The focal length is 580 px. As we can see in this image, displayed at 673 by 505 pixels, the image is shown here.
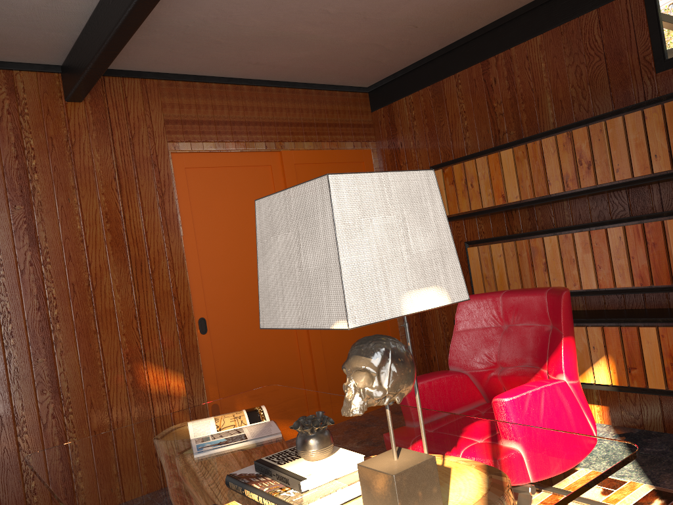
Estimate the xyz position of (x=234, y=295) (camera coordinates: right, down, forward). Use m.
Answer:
(-0.69, 0.29, 3.98)

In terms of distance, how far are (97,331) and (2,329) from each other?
1.58 ft

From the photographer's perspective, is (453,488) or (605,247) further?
(605,247)

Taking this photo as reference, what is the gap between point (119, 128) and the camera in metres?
3.58

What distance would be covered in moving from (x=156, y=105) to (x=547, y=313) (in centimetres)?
269

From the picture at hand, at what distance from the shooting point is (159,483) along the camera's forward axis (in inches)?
68.4

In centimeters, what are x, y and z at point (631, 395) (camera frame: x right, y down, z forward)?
(169, 82, 334)

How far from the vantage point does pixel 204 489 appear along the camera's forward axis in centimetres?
163

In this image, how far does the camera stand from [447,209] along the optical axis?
12.7ft

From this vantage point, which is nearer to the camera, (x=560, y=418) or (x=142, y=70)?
(x=560, y=418)

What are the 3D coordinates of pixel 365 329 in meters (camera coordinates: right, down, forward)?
(0.22, 0.60, 4.58)

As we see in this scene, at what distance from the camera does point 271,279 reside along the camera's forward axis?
1204 mm

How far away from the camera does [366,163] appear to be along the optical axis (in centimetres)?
474

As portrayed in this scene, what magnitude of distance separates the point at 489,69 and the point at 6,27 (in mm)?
2810

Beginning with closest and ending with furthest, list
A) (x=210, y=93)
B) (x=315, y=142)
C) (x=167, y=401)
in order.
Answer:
(x=167, y=401), (x=210, y=93), (x=315, y=142)

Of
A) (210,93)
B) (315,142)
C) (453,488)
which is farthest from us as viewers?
(315,142)

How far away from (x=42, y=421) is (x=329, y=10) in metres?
2.74

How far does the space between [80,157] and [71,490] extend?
2.19 meters

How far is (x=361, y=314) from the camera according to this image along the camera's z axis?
1.02m

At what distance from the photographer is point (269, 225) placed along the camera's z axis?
1.20 m

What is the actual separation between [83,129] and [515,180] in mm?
2568

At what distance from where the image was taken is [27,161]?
10.7ft

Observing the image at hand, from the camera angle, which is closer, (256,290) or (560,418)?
(560,418)
